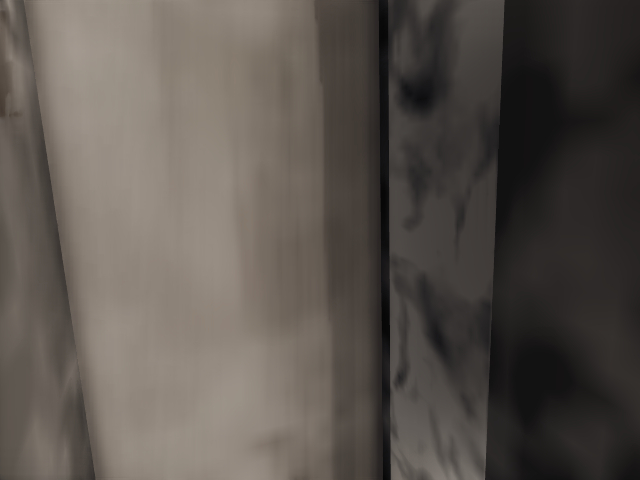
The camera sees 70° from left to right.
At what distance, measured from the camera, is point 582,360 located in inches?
3.38

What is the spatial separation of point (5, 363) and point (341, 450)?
0.414 ft

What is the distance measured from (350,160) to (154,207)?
0.210 feet

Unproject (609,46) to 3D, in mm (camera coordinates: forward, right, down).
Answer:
(75, 47, -32)

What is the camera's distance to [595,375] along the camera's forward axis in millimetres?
84

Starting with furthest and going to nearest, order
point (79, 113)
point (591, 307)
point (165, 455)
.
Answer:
1. point (165, 455)
2. point (79, 113)
3. point (591, 307)

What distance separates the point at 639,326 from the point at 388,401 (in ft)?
0.35

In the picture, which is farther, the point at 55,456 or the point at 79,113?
the point at 79,113

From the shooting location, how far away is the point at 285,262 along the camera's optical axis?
5.98 inches

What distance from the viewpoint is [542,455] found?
98 mm

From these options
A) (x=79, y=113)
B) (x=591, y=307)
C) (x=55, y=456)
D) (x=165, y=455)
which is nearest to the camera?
(x=591, y=307)

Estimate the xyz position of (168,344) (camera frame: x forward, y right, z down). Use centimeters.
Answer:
(14.4, -4.8, 3.3)

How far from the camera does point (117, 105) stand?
12.8 cm

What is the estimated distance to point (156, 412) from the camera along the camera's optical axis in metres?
0.15

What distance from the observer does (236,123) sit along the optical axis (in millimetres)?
139

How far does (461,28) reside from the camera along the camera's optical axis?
110 millimetres

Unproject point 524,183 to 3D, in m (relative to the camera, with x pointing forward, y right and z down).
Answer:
(0.095, 0.043, -0.012)

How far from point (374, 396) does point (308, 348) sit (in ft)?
0.11

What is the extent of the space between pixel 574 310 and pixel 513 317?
0.02 meters

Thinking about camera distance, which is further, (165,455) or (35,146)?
(165,455)

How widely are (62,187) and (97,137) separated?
0.02 meters

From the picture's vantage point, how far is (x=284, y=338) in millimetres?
157
